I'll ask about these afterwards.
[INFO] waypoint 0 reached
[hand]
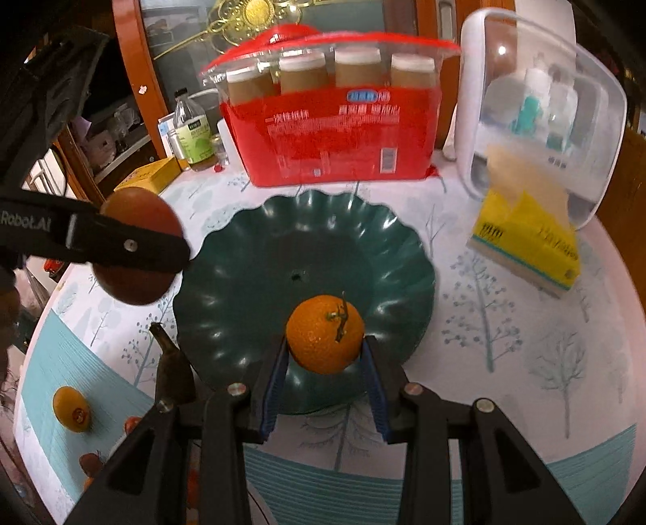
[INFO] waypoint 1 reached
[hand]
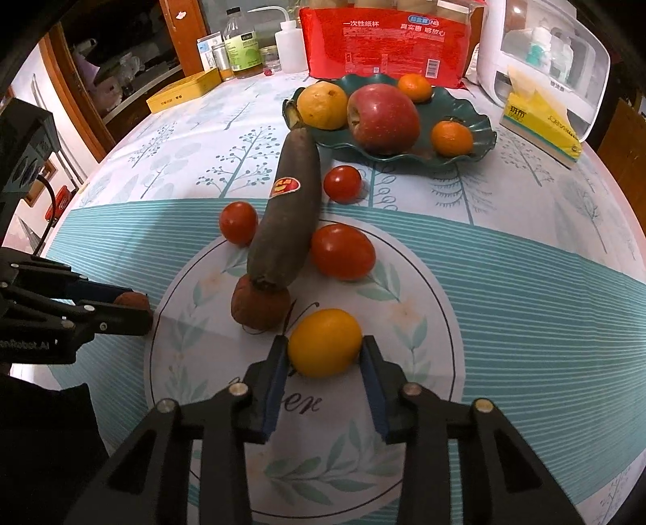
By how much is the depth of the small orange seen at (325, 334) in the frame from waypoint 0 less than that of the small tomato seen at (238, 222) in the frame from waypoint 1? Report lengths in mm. 45 millimeters
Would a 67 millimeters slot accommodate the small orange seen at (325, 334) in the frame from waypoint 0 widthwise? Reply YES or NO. YES
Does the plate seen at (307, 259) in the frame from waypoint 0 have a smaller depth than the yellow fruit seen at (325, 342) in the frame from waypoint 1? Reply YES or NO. NO
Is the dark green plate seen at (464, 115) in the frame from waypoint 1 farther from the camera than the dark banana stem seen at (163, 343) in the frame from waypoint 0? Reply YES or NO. YES
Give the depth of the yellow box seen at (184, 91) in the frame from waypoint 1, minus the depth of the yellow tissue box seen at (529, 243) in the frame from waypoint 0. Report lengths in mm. 191 millimeters
